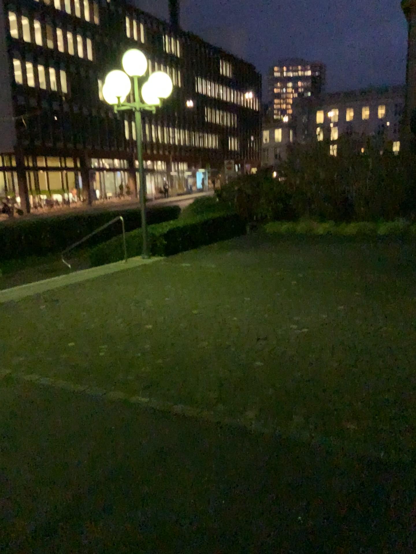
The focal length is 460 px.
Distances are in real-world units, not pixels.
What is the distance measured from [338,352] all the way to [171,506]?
7.36ft

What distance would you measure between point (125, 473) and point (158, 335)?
7.20 ft

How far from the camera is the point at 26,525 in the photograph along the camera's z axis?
7.12 feet

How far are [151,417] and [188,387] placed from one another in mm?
484

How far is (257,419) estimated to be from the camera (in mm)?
3023

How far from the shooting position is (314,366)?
3.80 metres

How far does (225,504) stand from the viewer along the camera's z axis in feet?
7.41

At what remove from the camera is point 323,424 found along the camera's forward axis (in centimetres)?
293

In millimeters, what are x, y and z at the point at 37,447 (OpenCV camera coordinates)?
(-1032, 1074, 2801)

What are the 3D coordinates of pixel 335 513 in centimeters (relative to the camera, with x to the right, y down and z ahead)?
(60, 113, 216)

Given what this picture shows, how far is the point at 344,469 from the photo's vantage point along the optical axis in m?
2.47

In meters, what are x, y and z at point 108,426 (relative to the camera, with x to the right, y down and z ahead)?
(-0.64, 1.01, 3.01)

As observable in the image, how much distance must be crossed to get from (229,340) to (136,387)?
1220mm

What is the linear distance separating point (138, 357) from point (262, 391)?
1266 mm

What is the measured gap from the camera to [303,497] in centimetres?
227

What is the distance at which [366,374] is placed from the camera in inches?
141

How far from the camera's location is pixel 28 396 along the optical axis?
3.49 metres
